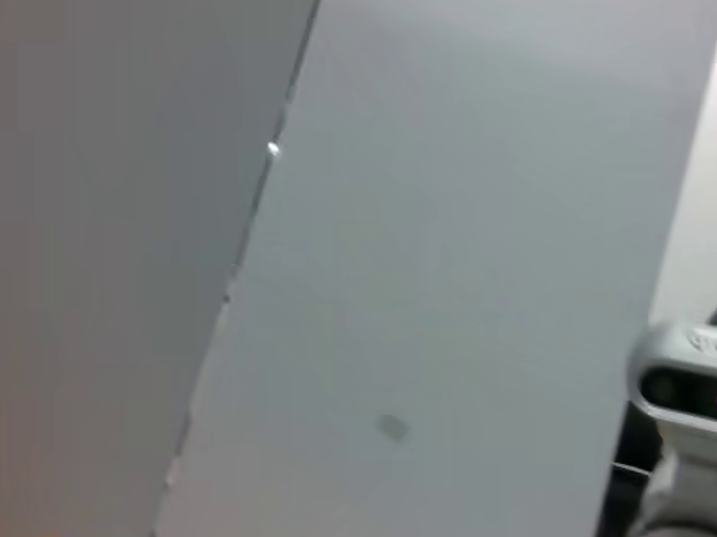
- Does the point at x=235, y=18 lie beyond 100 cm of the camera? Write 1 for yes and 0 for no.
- 0
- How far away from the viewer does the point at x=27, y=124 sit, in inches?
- Approximately 21.4 in.
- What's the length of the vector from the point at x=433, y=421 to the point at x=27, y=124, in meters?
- They're about 0.459 m apart.
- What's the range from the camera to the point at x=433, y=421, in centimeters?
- Roughly 81.7 cm from the viewpoint.
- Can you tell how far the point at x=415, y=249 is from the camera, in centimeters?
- 84.4 cm, roughly.
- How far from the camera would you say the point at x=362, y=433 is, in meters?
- Close to 0.822 m.
